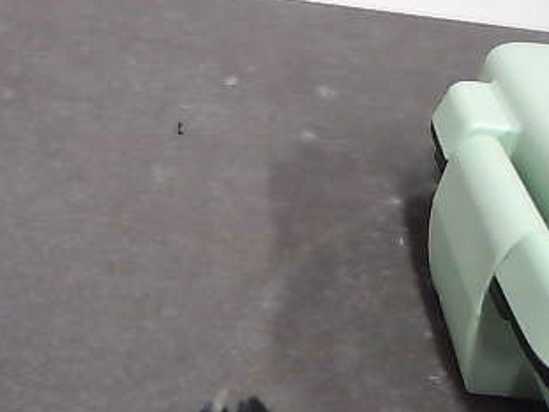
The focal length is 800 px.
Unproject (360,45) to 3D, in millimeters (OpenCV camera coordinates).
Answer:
(67, -124, 629)

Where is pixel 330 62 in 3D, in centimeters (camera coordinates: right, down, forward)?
(4.1, -10.3, 58.6)

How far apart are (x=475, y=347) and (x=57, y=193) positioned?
0.674 feet

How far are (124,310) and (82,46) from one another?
280 mm

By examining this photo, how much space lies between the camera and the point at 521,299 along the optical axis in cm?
25.0

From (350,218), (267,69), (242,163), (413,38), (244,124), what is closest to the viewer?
(350,218)

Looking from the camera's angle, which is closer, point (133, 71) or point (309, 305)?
point (309, 305)

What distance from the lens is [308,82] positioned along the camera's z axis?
21.66 inches

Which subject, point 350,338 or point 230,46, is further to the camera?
point 230,46

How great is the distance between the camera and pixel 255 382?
0.29m

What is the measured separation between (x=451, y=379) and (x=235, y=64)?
0.31m

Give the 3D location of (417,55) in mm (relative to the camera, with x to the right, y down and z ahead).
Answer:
(109, -114, 624)

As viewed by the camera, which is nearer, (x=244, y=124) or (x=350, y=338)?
(x=350, y=338)

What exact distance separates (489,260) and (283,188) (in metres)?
0.16

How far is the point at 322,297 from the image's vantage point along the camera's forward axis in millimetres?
346

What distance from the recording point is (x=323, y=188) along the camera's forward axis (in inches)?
16.82

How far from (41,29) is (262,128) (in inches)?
7.52

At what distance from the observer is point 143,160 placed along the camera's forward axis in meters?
0.42

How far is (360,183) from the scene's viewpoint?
17.29 inches

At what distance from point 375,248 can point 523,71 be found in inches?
4.05

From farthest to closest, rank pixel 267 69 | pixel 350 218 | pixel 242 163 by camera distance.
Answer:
pixel 267 69
pixel 242 163
pixel 350 218

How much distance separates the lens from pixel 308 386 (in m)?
0.30

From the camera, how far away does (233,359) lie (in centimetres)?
30.3
